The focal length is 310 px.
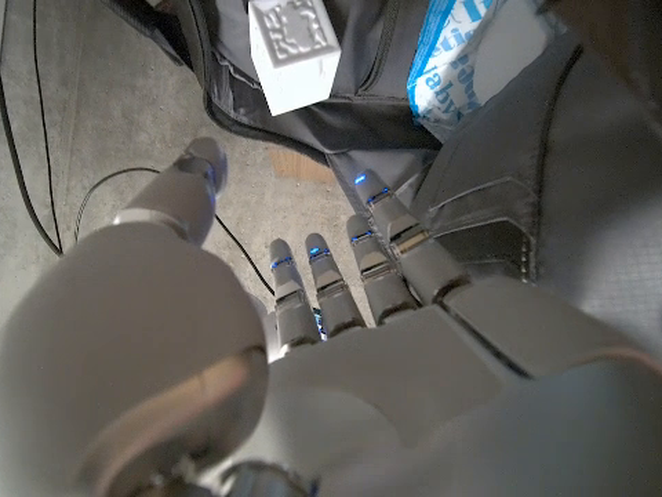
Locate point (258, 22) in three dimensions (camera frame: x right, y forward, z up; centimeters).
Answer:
(-5.1, 21.5, 14.4)

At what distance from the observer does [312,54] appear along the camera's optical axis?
22.0 cm

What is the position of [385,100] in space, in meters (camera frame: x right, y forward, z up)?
(0.055, 0.328, 0.142)

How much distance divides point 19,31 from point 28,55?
6.2 cm

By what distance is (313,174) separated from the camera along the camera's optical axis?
0.890m

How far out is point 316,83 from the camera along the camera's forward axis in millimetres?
244

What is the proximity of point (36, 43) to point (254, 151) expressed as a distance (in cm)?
65.8

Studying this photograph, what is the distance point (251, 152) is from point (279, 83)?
2.397 ft

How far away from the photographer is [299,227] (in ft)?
2.993

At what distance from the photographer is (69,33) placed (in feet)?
2.730

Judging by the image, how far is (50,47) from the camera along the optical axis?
82.7 cm

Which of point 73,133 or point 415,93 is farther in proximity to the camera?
point 73,133

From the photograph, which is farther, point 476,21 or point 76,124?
point 76,124

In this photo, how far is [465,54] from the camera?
0.806 feet

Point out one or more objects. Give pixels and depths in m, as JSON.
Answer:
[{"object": "package", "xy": [464, 62], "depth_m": 0.253}]

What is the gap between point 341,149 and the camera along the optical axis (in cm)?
33.2

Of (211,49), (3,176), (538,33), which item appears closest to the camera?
(538,33)

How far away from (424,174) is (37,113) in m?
1.096
